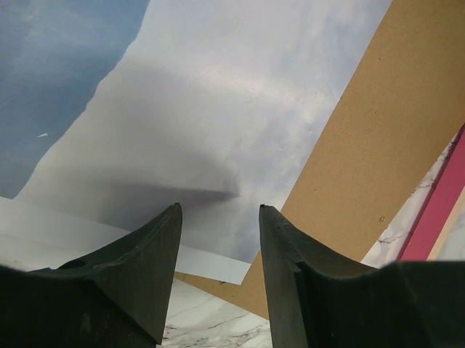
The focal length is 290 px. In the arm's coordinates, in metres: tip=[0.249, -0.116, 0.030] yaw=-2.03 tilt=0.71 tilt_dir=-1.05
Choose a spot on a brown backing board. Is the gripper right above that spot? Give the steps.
Brown backing board: pixel (399, 112)
Where the gripper would land: (211, 203)
Gap right in the image ≈ 0.145 m
Gap up in the image ≈ 0.046 m
Image right, in the arm's axes = (cos(yaw), sin(yaw)) = (cos(-2.03), sin(-2.03)) = (-0.443, -0.896)
Image up, in the arm's axes = (-sin(yaw), cos(yaw)) = (0.896, -0.443)
Move = gap right * image right + gap up * image up = 0.145 * (-0.443, -0.896) + 0.046 * (0.896, -0.443) = (-0.023, -0.150) m
New position = tip + move = (0.249, -0.116) + (-0.023, -0.150) = (0.226, -0.266) m
Length of the move = sqrt((-0.023)^2 + (-0.150)^2) = 0.152 m
Lined up (within 0.02 m)? 0.152 >= 0.02, so no
